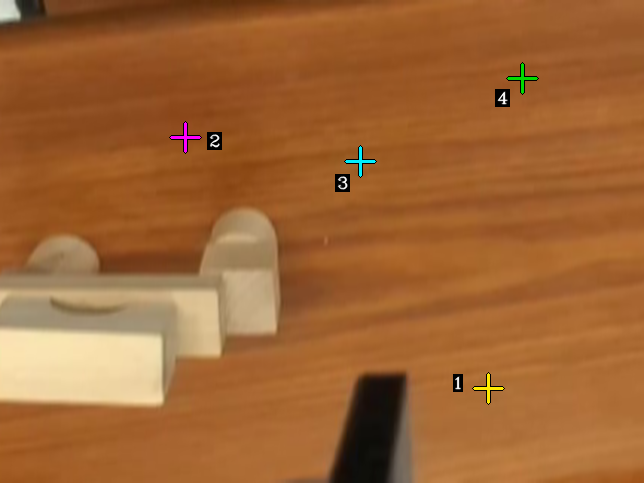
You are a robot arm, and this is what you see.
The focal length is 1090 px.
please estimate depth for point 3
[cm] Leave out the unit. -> 47.8
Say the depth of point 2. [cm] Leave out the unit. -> 47.8
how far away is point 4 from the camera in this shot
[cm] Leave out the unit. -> 45.9
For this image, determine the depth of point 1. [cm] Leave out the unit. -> 52.3
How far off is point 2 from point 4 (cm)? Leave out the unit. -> 14.4
